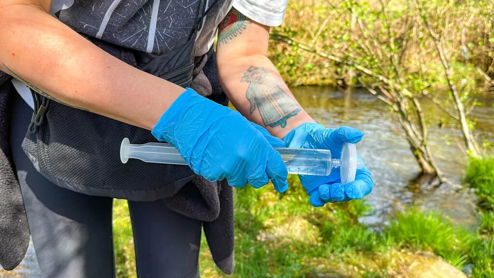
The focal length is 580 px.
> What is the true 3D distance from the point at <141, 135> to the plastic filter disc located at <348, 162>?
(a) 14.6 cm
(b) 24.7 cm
(b)
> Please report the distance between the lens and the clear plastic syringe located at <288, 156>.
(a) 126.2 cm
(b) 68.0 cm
(b)
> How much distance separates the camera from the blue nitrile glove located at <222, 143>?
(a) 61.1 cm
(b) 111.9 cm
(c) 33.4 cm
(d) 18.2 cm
(a)
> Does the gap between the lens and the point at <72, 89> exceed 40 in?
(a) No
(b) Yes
(a)
